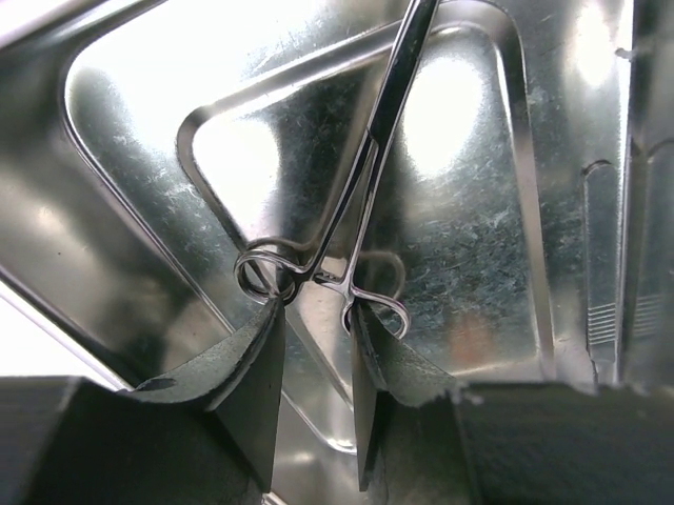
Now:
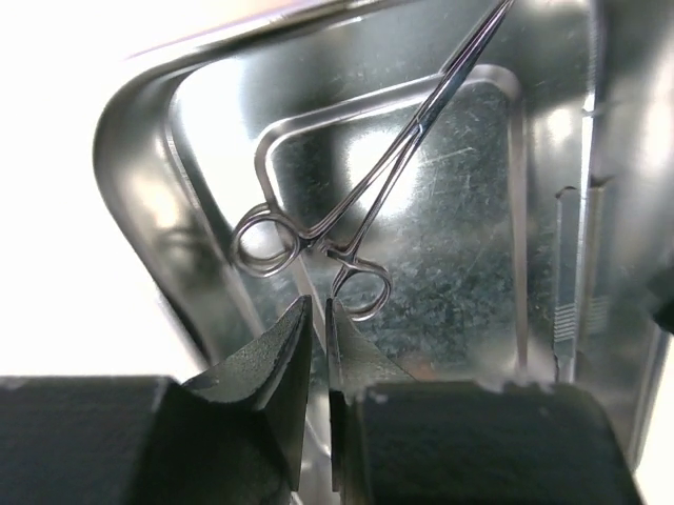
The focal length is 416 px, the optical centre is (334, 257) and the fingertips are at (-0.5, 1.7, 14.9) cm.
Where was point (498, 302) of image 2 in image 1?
[509, 303]
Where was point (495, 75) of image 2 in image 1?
[478, 15]
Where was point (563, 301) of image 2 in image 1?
[599, 301]
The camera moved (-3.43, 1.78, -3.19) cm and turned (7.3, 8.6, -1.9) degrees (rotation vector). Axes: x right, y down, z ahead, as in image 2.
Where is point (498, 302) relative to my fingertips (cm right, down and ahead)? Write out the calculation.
Match in image 1: (509, 303)
Lens distortion: small
Corrected for the turn = (509, 303) rotated by (-7.3, -8.6, 1.9) degrees = (440, 359)
Parallax in x = 440 - 498 = -58 px
Pixels from centre = 440 - 334 = 106 px
Depth = (focal length * move right - pixels from centre * move ahead) / parallax = (416 * (-3.43) - 106 * (-3.19)) / (-58) = (-1426.88 - (-338.14)) / (-58) = -1088.74 / (-58) = 18.8 cm
Right of the camera = (x - centre x) * depth / focal length = (498 - 334) * 18.8 / 416 = 7.4 cm
Down from the camera = (y - centre y) * depth / focal length = (302 - 257) * 18.8 / 416 = 2.0 cm
From the fingertips = (right, down, depth) - fingertips = (7.4, 2.0, 18.8) - (-0.5, 1.7, 14.9) = (7.9, 0.3, 3.9) cm
If I closed now, would that point be between the fingertips? no
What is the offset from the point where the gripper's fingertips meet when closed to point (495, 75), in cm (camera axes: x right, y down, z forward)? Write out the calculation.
Match in image 1: (478, 15)
Lens distortion: small
Corrected for the turn = (478, 15) rotated by (-7.3, -8.6, 1.9) degrees = (411, 92)
Parallax in x = 411 - 495 = -84 px
Pixels from centre = 411 - 334 = 77 px
Depth = (focal length * move right - pixels from centre * move ahead) / parallax = (416 * (-3.43) - 77 * (-3.19)) / (-84) = (-1426.88 - (-245.63)) / (-84) = -1181.25 / (-84) = 14.1 cm
Right of the camera = (x - centre x) * depth / focal length = (495 - 334) * 14.1 / 416 = 5.5 cm
Down from the camera = (y - centre y) * depth / focal length = (75 - 257) * 14.1 / 416 = -6.2 cm
From the fingertips = (right, down, depth) - fingertips = (5.5, -6.2, 14.1) - (-0.5, 1.7, 14.9) = (6.0, -7.9, -0.8) cm
If I closed now, would that point be between the fingertips? no
